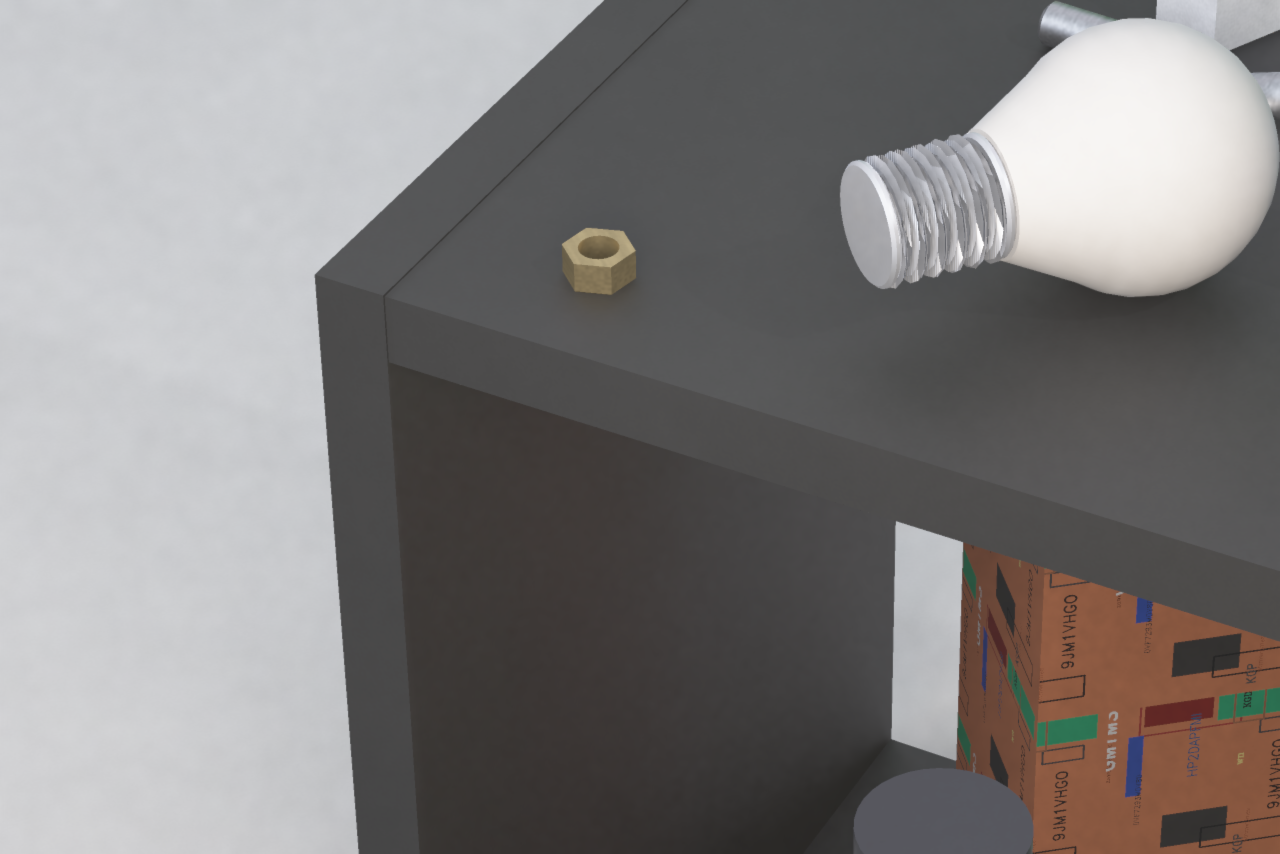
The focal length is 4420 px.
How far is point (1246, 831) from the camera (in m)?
1.041
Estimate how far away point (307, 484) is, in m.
1.332
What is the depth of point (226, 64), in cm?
152.5
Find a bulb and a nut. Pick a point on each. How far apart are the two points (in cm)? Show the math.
Bulb: at (1083, 171), depth ≈ 83.0 cm
Nut: at (599, 261), depth ≈ 86.5 cm
Offset in the image plane ≈ 9.3 cm
Depth offset = 86.5 − 83.0 = 3.5 cm
Straight-line distance = √(offset in the image plane² + depth offset²) = √(9.3² + 3.5²) = 9.9 cm
